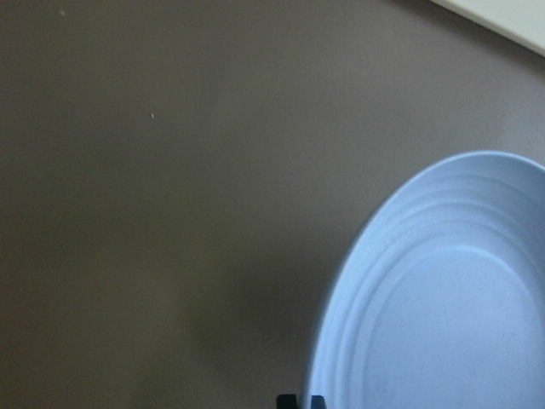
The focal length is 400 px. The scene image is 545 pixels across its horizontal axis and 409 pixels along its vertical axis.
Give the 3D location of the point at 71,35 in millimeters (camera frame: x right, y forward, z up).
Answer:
(-110, 216, 94)

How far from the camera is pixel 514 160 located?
20.2 cm

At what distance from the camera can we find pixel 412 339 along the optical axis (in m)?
0.203

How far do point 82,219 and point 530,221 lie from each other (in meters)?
0.248

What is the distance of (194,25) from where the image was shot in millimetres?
235

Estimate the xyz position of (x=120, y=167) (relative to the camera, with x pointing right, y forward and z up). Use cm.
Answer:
(-8.5, 22.0, 2.2)

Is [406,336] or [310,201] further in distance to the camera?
[310,201]

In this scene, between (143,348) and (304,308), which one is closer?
(143,348)

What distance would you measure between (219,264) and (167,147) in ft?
0.242

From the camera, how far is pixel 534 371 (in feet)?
0.746

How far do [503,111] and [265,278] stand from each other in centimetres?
21.9

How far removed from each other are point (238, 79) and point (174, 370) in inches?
6.84

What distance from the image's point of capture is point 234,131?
238mm

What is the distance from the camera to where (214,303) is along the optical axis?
9.09 inches

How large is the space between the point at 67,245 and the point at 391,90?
0.223m

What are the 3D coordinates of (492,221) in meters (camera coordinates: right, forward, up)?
(0.123, 0.221, -0.008)

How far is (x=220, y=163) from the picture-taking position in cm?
23.5

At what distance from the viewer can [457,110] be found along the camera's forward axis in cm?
28.5

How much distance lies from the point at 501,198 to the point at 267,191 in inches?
5.15

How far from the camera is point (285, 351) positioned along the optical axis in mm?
241
